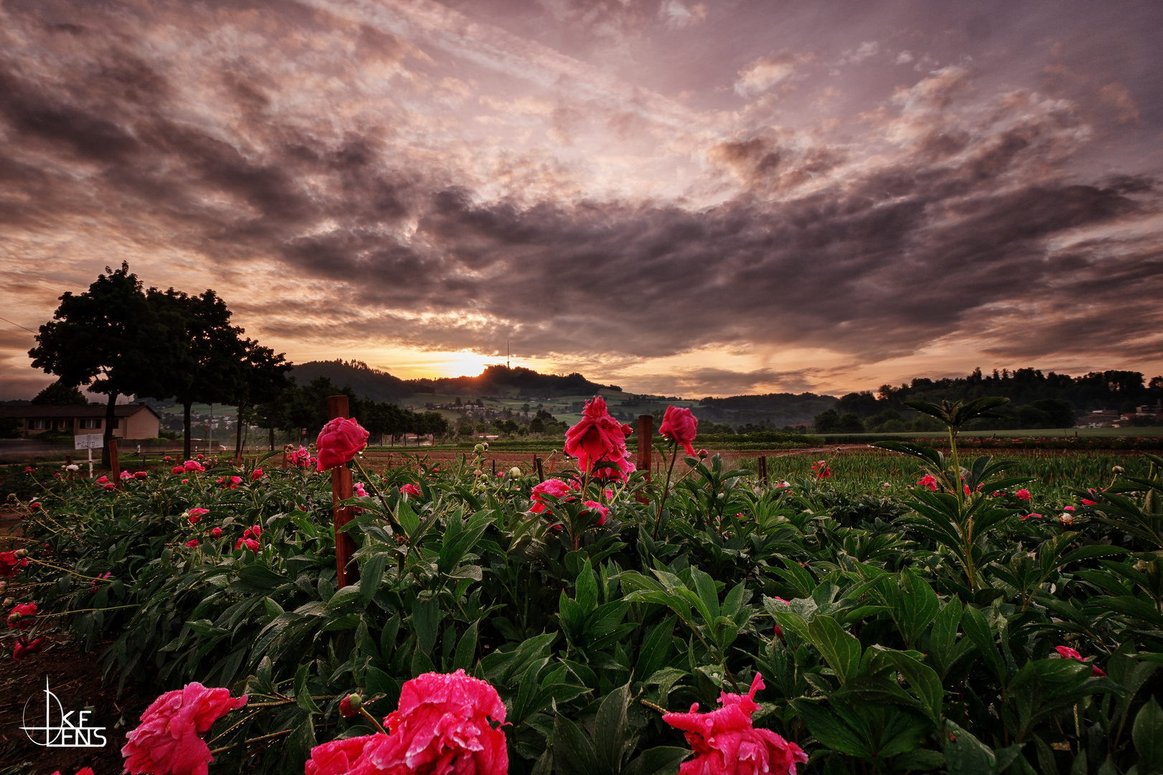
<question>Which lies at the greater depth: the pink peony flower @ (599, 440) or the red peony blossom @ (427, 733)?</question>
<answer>pink peony flower</answer>
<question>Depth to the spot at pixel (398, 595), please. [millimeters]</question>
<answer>775</answer>
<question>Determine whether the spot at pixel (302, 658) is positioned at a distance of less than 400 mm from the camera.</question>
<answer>No.</answer>
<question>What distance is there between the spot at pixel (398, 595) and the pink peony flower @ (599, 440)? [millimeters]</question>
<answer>415</answer>
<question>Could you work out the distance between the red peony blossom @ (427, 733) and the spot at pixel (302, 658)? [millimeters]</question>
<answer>485</answer>
